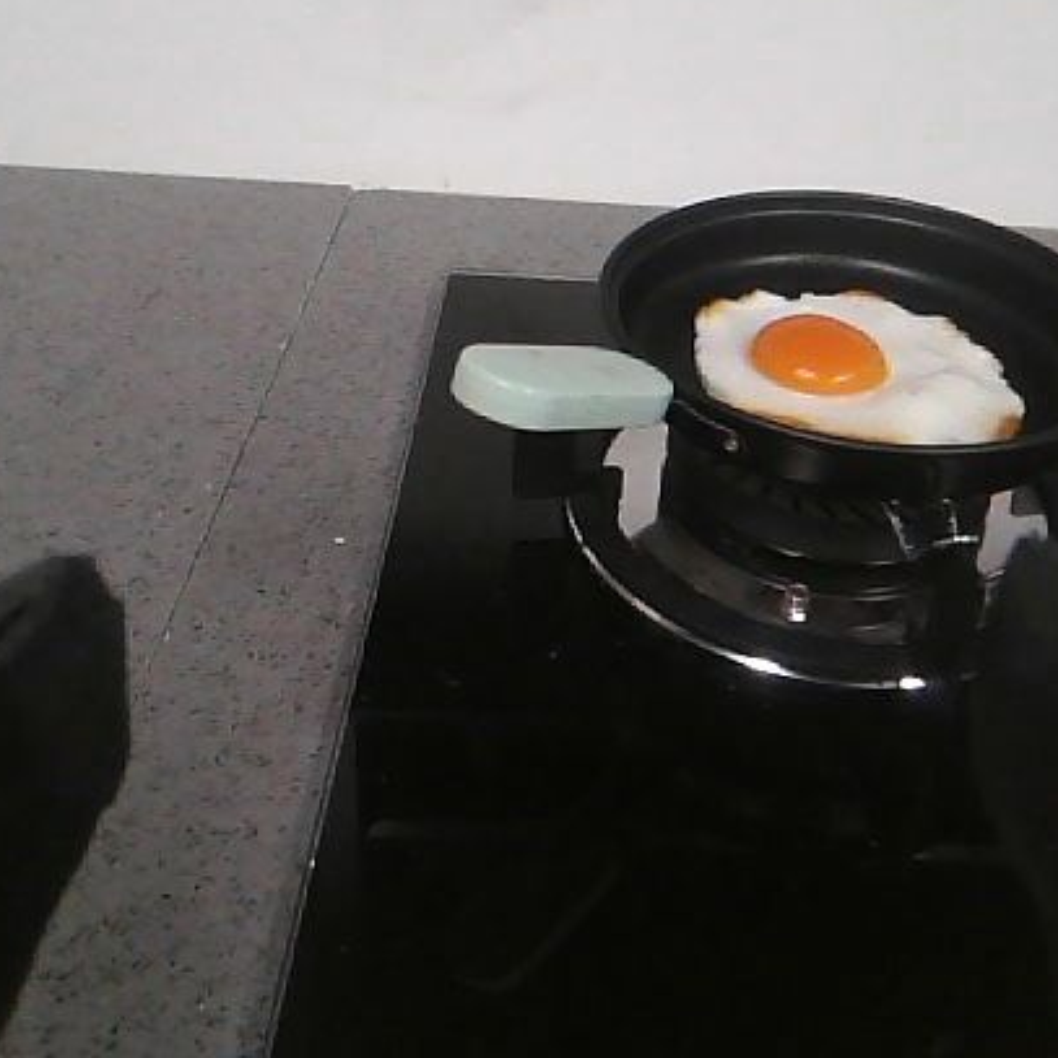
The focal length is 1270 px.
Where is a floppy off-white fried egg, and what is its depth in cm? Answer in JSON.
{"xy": [853, 367], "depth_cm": 39.1}
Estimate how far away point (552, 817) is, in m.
0.331
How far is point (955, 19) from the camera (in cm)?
62.4
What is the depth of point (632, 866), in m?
0.319
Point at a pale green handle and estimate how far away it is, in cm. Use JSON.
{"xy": [518, 383], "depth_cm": 29.2}
